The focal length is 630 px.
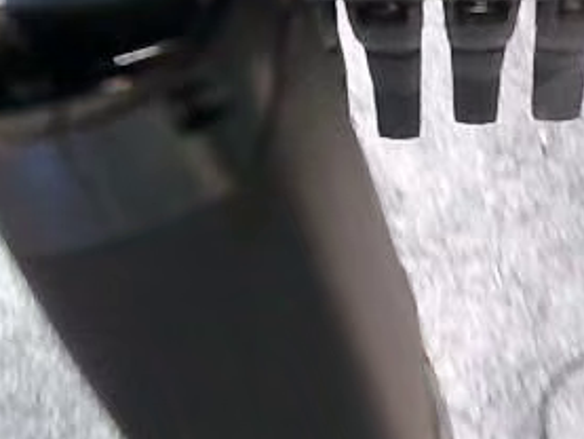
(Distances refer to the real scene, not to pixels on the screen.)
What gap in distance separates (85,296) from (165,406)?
0.052ft

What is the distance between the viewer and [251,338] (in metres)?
0.066

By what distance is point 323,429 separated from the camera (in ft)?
0.245

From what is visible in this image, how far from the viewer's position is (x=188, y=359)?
0.067 m

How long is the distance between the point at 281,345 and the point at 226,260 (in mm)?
12

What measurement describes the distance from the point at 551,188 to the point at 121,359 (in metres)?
0.528

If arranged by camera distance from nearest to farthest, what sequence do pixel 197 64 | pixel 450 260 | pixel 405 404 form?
pixel 197 64, pixel 405 404, pixel 450 260

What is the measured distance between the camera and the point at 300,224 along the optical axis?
61mm

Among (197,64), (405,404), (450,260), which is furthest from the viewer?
(450,260)

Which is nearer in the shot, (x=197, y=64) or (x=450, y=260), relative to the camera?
(x=197, y=64)

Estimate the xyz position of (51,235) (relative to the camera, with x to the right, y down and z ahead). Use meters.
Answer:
(-0.019, 0.001, 0.058)

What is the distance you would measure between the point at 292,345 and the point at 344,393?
0.033 feet

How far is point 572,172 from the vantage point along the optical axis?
537mm

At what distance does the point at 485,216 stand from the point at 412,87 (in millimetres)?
417

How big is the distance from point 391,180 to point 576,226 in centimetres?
16.9

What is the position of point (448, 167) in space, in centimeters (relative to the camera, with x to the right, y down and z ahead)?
(13.4, -4.5, 53.9)

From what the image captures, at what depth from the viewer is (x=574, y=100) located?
13.4 centimetres

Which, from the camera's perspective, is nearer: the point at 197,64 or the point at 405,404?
the point at 197,64

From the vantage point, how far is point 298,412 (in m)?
0.073

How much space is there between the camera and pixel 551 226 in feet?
1.731

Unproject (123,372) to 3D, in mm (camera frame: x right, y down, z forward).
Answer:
(-16, 15, 68)

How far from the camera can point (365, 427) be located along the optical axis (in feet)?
0.249
